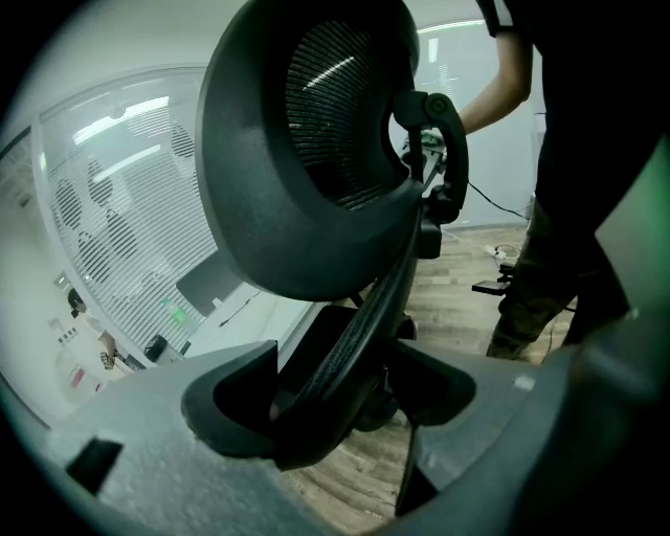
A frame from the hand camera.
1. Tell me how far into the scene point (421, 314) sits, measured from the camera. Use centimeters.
Maybe 109.4 centimeters.
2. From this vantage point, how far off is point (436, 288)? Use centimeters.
It's about 120.6 centimeters away.
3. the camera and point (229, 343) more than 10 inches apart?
Yes.
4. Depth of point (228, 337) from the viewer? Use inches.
It's roughly 19.8 inches from the lens.
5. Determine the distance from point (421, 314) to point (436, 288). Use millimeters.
Approximately 291 millimeters.
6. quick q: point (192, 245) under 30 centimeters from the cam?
No.
